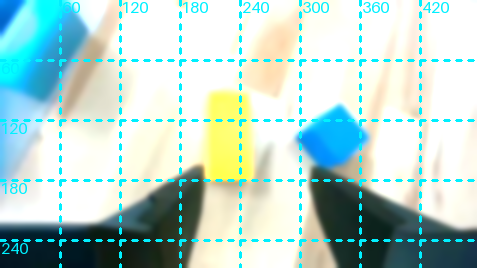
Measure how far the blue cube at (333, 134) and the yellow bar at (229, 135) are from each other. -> 6.9 cm
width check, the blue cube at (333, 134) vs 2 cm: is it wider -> yes
